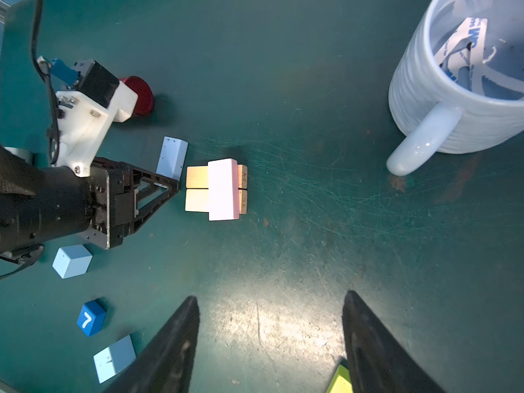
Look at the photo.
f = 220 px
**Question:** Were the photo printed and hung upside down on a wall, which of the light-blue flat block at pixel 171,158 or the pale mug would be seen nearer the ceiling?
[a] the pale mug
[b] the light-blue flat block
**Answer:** [b]

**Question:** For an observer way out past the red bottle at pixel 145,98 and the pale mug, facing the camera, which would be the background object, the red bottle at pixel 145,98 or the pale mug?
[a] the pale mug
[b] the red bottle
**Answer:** [a]

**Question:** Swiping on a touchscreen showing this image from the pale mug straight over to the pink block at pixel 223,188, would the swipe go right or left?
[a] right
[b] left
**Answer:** [b]

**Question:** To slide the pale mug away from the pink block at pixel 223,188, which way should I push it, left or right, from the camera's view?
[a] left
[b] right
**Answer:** [b]

